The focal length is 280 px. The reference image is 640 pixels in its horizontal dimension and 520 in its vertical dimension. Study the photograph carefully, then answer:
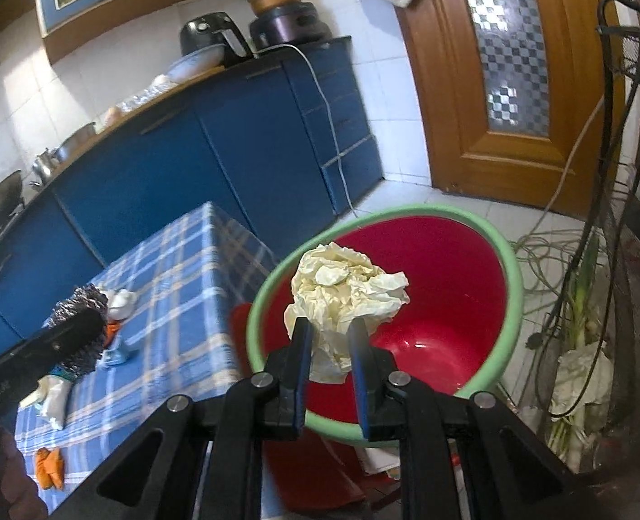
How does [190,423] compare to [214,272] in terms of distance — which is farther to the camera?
[214,272]

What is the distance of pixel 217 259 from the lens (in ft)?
1.073

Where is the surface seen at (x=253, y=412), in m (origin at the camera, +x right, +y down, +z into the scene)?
(-0.018, 0.040, 0.064)

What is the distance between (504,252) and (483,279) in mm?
69

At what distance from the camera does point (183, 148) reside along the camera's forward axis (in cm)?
69.4

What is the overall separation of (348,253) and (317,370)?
0.062 m

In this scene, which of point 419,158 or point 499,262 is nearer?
point 499,262

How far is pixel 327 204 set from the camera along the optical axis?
1200 millimetres

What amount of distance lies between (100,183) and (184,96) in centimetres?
34.1

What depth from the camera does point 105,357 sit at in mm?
232

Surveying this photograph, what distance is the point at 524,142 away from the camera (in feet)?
2.518

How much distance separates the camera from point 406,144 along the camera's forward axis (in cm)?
120.5

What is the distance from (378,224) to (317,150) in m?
0.848

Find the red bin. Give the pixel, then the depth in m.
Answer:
(517, 272), 0.172 m

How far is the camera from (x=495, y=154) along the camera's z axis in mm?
884

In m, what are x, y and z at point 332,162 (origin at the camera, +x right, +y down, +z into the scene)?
(0.051, -0.417, 1.139)

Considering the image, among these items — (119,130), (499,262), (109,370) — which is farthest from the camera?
(119,130)

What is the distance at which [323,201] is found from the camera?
3.866 feet

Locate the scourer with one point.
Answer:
[83,296]

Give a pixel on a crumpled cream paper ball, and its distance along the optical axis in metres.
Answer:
[341, 290], 0.135 metres
